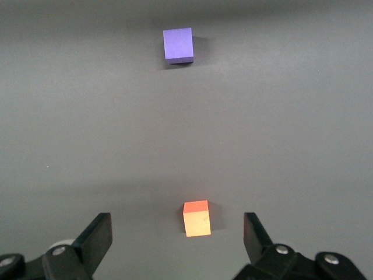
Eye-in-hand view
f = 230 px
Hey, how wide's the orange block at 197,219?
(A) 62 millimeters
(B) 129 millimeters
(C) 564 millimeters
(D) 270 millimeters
A
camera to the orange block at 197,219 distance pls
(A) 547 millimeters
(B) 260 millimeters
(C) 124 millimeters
A
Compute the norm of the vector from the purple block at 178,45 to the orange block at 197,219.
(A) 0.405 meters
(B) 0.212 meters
A
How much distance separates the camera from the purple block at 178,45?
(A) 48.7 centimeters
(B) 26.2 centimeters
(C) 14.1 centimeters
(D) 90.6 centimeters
A
